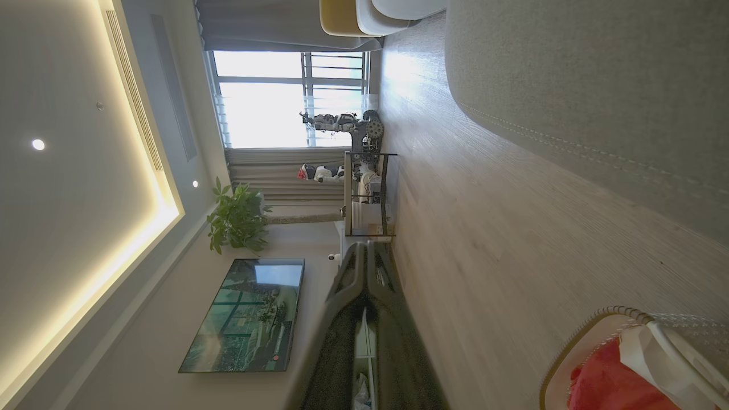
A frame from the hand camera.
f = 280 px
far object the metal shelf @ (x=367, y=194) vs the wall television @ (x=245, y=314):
The metal shelf
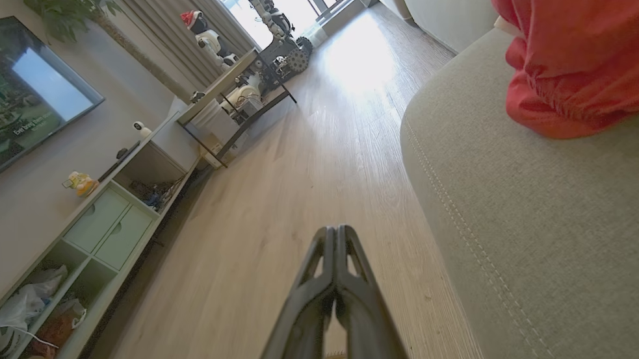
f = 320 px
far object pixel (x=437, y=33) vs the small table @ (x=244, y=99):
The small table @ (x=244, y=99)
